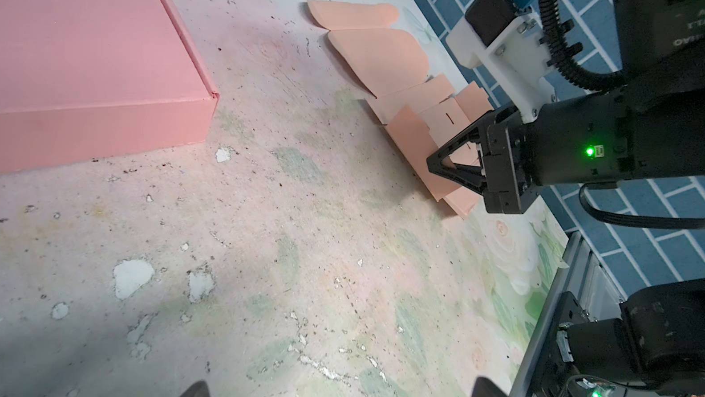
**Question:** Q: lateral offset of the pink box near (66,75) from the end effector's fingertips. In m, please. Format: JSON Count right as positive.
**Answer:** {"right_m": -0.135}

